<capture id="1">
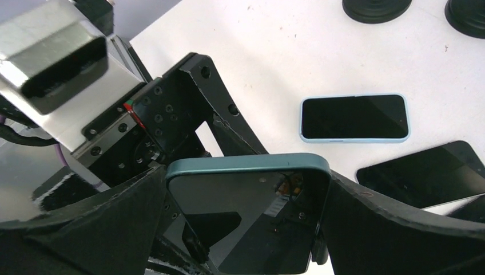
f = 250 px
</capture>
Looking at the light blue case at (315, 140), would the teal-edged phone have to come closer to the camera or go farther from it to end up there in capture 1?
Farther.
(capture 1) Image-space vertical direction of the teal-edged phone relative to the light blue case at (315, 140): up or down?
Down.
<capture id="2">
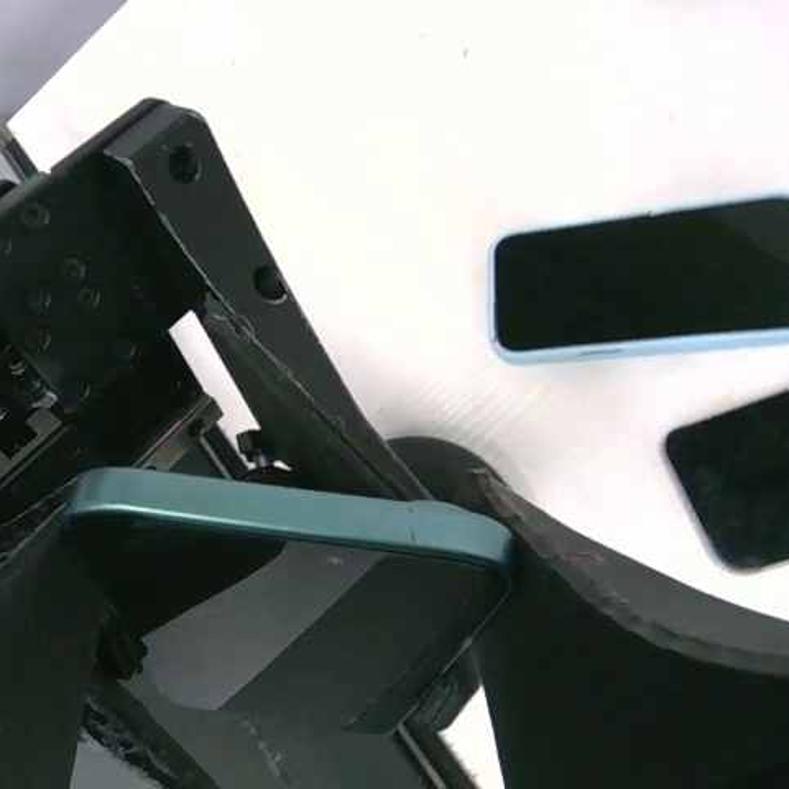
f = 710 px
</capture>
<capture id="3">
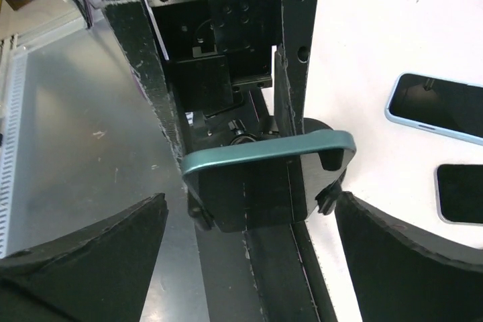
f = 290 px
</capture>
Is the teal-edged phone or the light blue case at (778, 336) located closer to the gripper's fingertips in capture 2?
The teal-edged phone.
